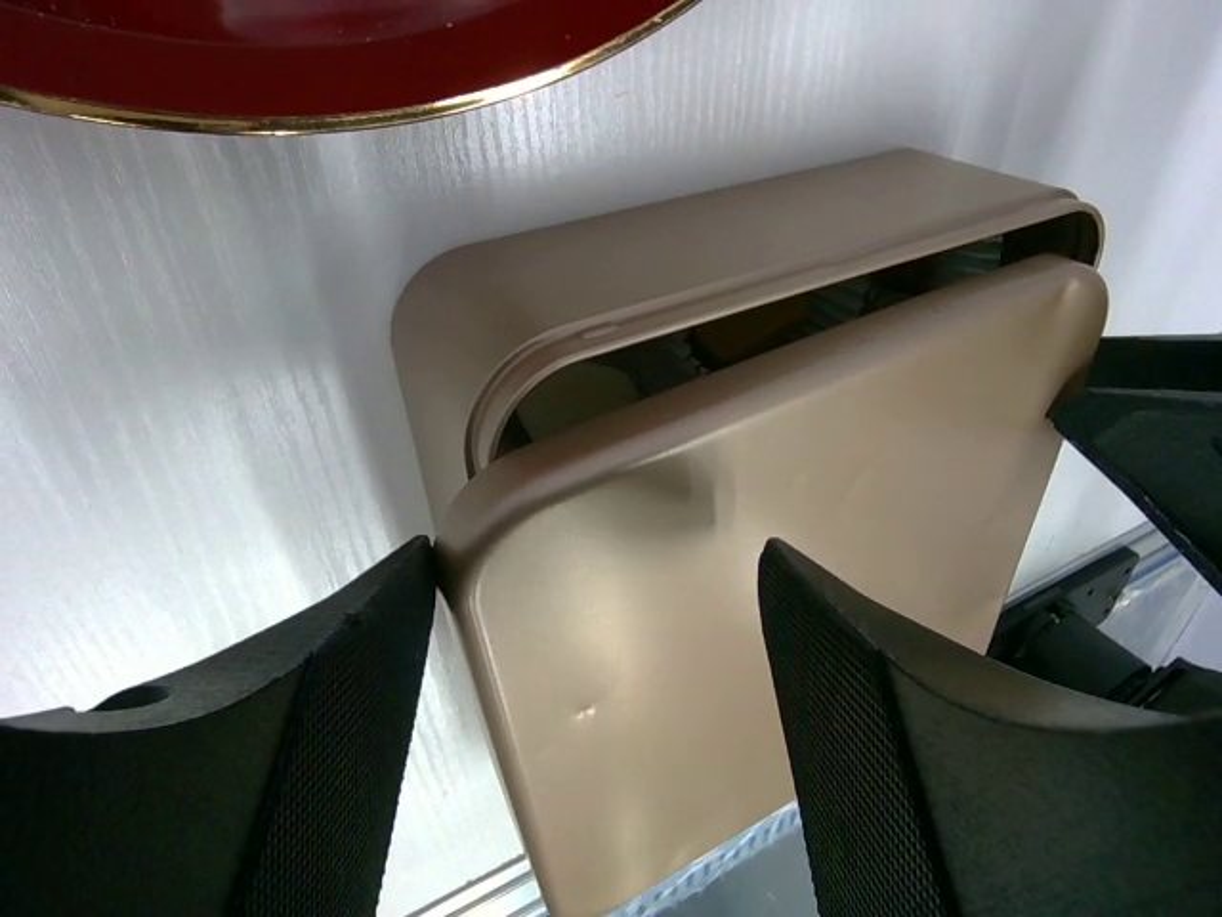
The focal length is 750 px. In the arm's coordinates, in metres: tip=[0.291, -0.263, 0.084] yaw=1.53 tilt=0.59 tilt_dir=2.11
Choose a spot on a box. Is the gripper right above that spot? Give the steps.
Box: at (631, 287)
Going straight down, the gripper lands at: (596, 554)
Offset right in the picture ≈ 0.020 m
Offset up in the picture ≈ 0.044 m
Picture right, in the arm's axes = (cos(yaw), sin(yaw)) = (cos(1.53), sin(1.53)) = (0.041, 0.999)
Picture up, in the arm's axes = (-sin(yaw), cos(yaw)) = (-0.999, 0.041)
Move = offset right × picture right + offset up × picture up = 0.020 × (0.041, 0.999) + 0.044 × (-0.999, 0.041) = (-0.043, 0.022) m
Goal = tip + move = (0.291, -0.263) + (-0.043, 0.022) = (0.248, -0.241) m
Distance to move = √((-0.043)² + 0.022²) = 0.048 m
Lined up (within 0.02 m)? 0.048 ≥ 0.02, so no
